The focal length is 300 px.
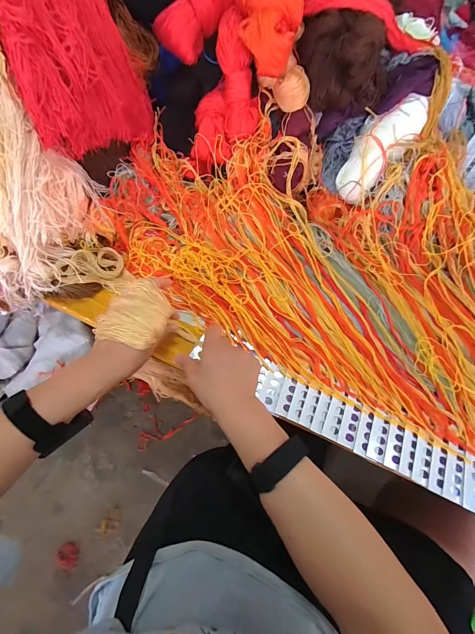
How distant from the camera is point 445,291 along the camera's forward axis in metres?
0.45

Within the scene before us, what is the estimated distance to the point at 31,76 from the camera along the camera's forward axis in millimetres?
354

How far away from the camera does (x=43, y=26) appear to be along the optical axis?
1.108 ft

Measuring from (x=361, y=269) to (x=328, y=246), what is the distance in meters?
0.07

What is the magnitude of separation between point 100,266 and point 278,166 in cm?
33.1

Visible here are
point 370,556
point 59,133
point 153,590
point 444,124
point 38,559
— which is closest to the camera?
point 370,556

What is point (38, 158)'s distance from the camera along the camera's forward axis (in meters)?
0.41

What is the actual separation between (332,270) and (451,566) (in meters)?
0.47

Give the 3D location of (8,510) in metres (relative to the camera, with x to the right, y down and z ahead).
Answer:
(-0.662, 0.559, 0.876)

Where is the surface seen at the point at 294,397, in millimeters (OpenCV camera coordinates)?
(77, 109, 411)

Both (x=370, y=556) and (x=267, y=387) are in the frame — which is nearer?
(x=370, y=556)

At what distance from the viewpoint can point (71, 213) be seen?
18.03 inches

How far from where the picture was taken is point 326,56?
41.8 cm

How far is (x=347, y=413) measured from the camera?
1.317 ft

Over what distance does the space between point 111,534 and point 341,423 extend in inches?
33.37

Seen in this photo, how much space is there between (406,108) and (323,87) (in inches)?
4.63

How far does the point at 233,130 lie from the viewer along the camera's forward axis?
470 mm

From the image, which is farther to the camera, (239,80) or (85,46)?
(239,80)

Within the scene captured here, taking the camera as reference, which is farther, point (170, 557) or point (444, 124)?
point (444, 124)

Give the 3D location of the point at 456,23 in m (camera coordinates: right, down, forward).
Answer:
(0.545, -0.731, 0.755)

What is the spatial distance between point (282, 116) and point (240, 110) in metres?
0.07

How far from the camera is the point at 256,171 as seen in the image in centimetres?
49.5

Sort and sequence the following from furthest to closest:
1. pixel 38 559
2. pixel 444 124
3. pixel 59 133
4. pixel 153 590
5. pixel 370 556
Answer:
pixel 38 559 > pixel 444 124 > pixel 59 133 > pixel 153 590 > pixel 370 556
